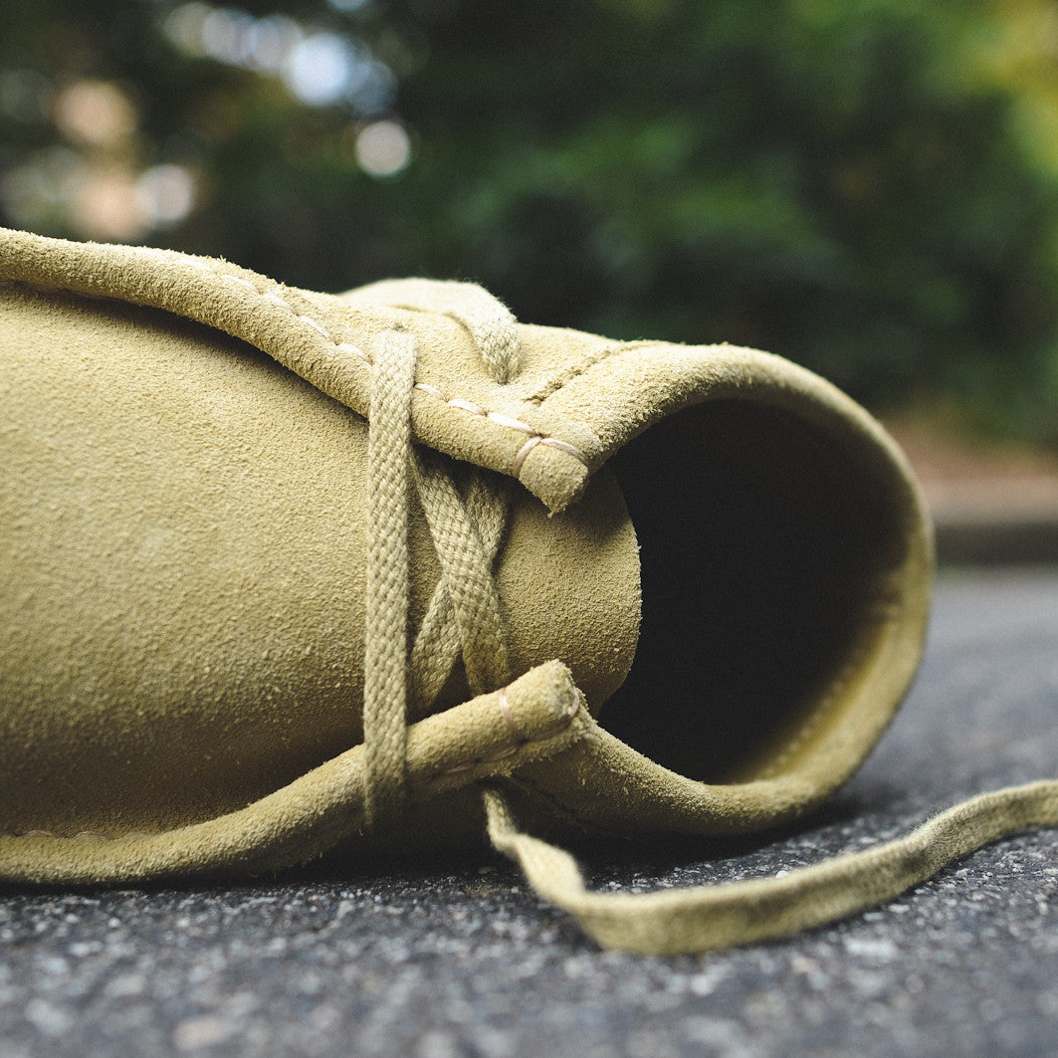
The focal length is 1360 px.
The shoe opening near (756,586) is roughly 7.2 centimetres across.
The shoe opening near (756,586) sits 27.5 centimetres from the camera.
